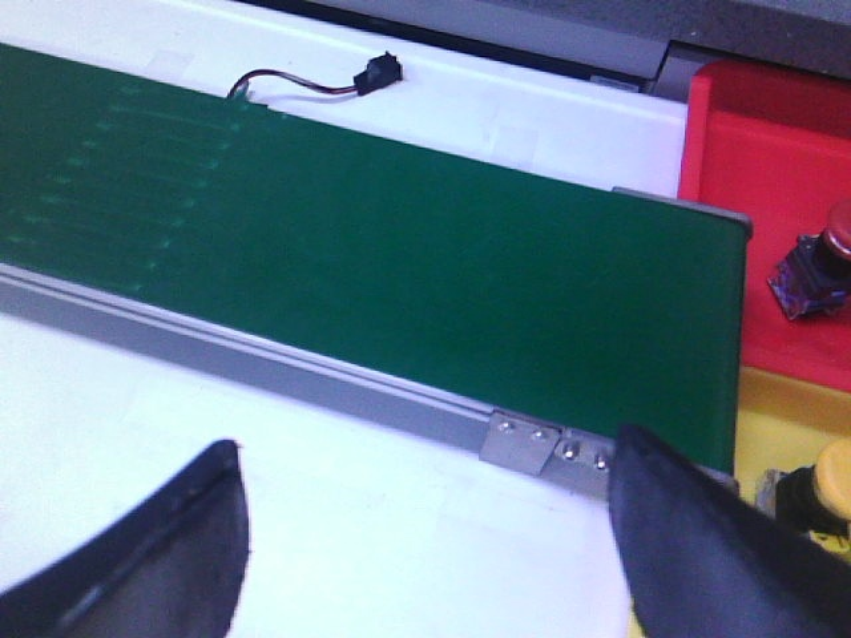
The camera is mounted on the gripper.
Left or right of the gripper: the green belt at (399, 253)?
Left.
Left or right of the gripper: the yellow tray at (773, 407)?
Right.
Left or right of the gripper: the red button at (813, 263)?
Right.
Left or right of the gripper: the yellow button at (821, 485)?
Right.
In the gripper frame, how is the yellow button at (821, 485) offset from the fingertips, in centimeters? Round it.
Right: 17 centimeters / down: 11 centimeters / forward: 15 centimeters.
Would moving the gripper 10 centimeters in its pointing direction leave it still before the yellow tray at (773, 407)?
Yes.
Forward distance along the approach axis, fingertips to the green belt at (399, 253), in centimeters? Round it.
24 centimeters.
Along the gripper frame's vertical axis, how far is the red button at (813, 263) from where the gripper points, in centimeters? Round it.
Down: 4 centimeters.
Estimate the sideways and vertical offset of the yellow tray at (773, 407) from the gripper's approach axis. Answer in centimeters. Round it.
Right: 19 centimeters / down: 12 centimeters.
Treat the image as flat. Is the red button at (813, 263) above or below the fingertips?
Above.
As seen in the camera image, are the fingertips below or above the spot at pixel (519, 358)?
Below.
